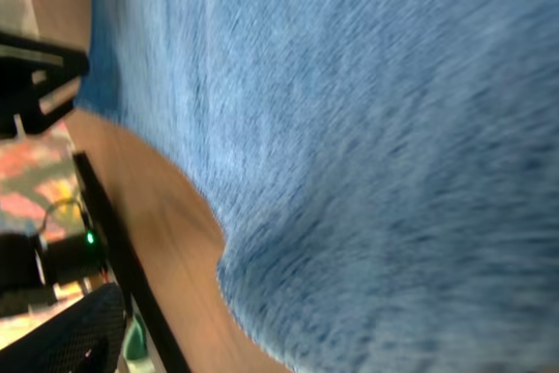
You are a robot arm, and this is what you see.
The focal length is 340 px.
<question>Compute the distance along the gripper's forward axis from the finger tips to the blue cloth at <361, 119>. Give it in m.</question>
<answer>0.009 meters ahead.</answer>
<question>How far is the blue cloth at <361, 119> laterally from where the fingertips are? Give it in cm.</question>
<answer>I'd say 3.0 centimeters to the right.</answer>
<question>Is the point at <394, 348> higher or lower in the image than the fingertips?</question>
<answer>In the image, the point at <394, 348> appears lower than the fingertips.</answer>
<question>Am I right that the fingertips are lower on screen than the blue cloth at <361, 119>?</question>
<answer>Yes.</answer>
